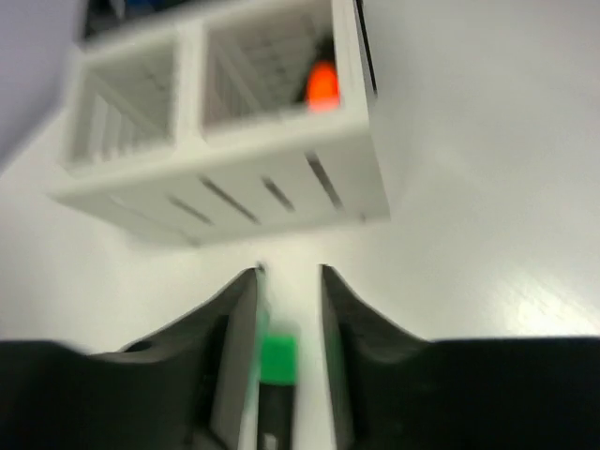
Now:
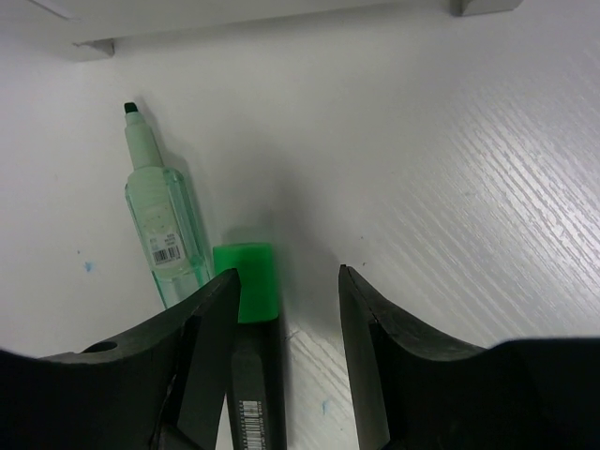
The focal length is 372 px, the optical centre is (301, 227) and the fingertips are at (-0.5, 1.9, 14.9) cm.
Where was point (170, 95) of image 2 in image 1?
[229, 266]
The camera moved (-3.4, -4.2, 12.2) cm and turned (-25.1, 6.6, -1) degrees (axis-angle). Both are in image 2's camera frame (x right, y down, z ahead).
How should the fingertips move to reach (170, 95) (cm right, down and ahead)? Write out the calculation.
Match in image 1: (229, 266)
Lens distortion: small
Without the rotation = (229, 266) rotated by (25.1, -6.6, 1) degrees = (178, 95)
Disparity in x = 178 - 170 = 8 px, too small to triangulate
Depth by eye ≈ 16.2 cm
Right of the camera = (x - centre x) × depth / focal length = (170 - 301) × 16.2 / 372 = -5.7 cm
Down from the camera = (y - centre y) × depth / focal length = (95 - 227) × 16.2 / 372 = -5.7 cm
From the fingertips = (right, down, depth) - fingertips = (-5.7, -5.7, 16.2) - (-0.5, 1.9, 14.9) = (-5.2, -7.6, 1.3) cm
Would the fingertips close on that exact spot? no
